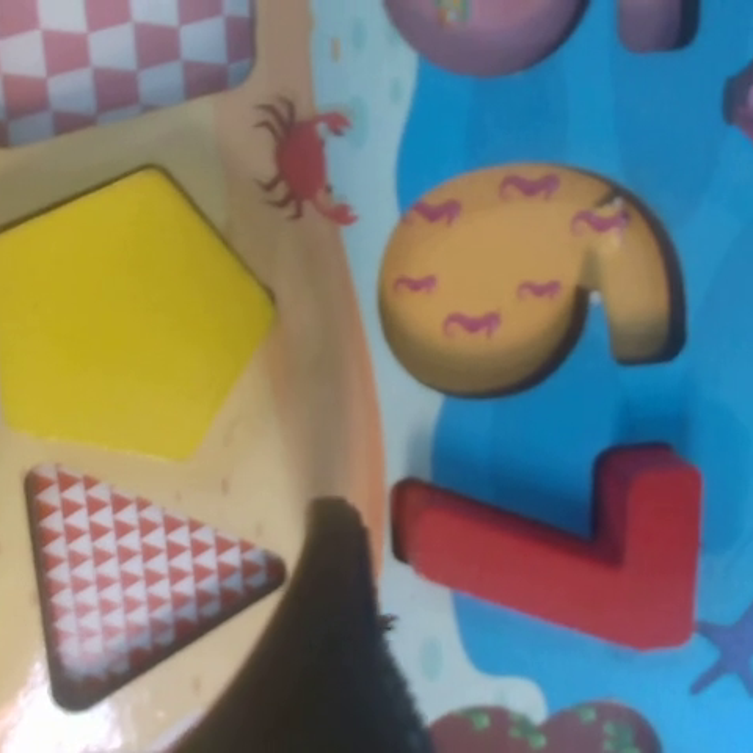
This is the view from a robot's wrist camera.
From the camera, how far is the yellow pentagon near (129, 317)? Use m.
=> 0.115 m.
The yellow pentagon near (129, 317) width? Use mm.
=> Just about 33 mm.
